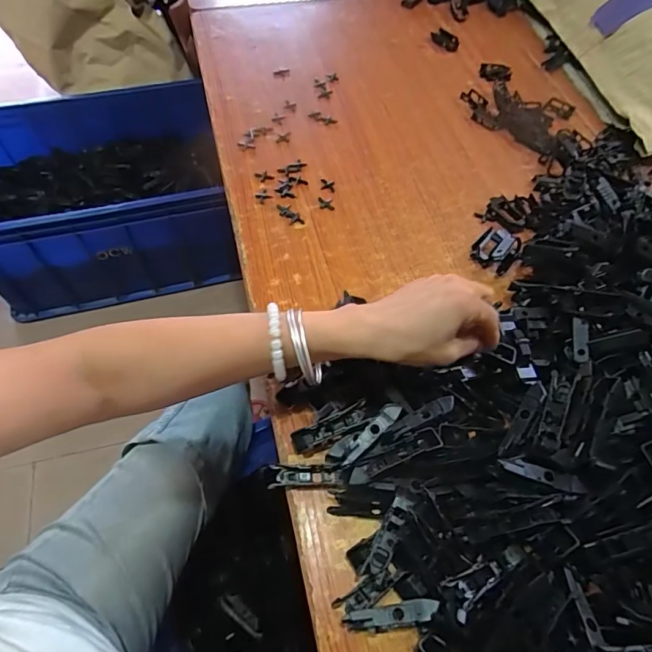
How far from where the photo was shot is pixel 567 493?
0.32m

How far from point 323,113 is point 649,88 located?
16.70 inches

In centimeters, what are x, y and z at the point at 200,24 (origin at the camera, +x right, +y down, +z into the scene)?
(-20.0, -48.1, 72.3)

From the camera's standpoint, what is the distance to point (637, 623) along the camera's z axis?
0.28m

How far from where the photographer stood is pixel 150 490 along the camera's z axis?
18.66 inches

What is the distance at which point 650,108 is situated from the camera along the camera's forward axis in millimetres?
582

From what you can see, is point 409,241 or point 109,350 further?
point 409,241

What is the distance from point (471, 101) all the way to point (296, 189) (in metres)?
0.30

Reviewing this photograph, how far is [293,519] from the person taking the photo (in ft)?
1.17

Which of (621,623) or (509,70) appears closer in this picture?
(621,623)

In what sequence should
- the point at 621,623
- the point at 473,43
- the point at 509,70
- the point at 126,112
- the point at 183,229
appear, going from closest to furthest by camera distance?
the point at 621,623, the point at 509,70, the point at 473,43, the point at 183,229, the point at 126,112

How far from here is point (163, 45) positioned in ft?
3.80

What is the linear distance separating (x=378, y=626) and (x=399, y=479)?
0.10 metres

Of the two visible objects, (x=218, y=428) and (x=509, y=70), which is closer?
(x=218, y=428)

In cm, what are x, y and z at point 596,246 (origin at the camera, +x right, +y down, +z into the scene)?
(25.4, -7.5, 42.5)

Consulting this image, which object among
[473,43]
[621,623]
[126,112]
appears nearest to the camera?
[621,623]

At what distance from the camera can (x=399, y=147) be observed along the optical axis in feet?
1.95

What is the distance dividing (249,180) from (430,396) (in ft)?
1.11

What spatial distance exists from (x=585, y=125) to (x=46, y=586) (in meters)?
0.81

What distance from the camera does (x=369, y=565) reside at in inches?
12.55

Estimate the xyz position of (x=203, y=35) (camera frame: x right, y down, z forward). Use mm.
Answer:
(-191, -454, 709)

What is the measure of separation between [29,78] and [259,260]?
64.97 inches

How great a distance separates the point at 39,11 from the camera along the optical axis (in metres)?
1.07
